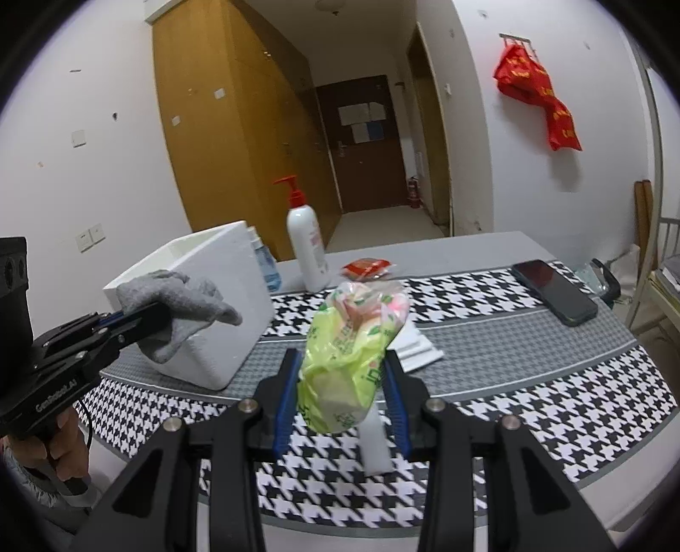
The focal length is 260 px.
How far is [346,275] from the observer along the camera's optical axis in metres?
0.478

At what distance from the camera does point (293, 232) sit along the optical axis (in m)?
0.397

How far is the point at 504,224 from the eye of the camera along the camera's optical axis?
117.4cm

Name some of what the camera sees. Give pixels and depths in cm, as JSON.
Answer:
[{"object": "sock", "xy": [179, 306], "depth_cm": 14.0}, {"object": "soft yellow-green plastic pack", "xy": [349, 353], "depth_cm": 10.0}, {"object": "black phone", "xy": [553, 291], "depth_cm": 28.6}, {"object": "houndstooth cloth", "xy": [531, 382], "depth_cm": 19.9}, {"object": "small red packet", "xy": [366, 268], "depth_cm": 43.8}, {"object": "box", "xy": [237, 276], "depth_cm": 32.4}]

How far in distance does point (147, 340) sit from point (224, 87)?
1.582 m

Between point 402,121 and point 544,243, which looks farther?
point 402,121

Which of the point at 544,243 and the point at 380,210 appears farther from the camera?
the point at 380,210

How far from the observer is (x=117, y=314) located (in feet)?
0.419

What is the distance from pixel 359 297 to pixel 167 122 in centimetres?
187.2

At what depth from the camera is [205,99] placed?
1.080 m

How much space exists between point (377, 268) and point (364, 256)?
0.109 meters

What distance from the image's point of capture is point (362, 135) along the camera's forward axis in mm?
3272

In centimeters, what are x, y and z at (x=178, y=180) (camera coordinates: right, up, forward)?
(-107.1, 71.6, 136.8)

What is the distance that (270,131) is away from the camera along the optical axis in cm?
155.5

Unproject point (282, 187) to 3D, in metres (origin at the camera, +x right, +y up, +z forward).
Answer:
(-0.415, 0.726, 1.731)

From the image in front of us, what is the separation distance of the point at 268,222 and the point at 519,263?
1.392 metres

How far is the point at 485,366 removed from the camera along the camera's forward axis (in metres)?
0.237

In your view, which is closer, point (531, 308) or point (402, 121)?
point (531, 308)
